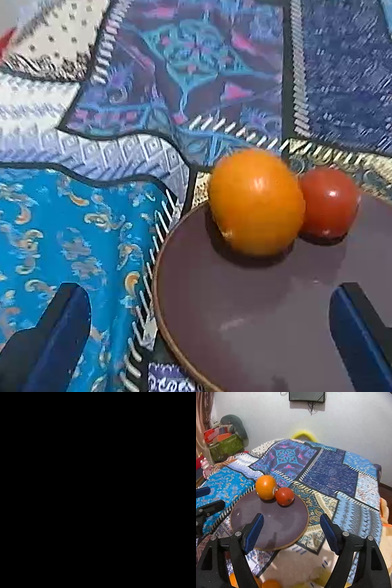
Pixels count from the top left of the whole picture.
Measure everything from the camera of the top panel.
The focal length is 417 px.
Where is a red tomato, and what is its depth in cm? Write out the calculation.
Pixel: (328, 201)
Opposite edges: (329, 168), (331, 240)
Span in the image = sqrt((331 - 329)**2 + (240 - 168)**2) = 72 px
Real span ~ 4.9 cm
Depth = focal length * real span / span in the image = 417 * 4.9 / 72 = 28.4 cm
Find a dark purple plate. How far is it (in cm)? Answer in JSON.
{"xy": [278, 353], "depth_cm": 21.4}
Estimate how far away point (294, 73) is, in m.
0.423
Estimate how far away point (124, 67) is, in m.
0.362
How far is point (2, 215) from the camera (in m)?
0.239
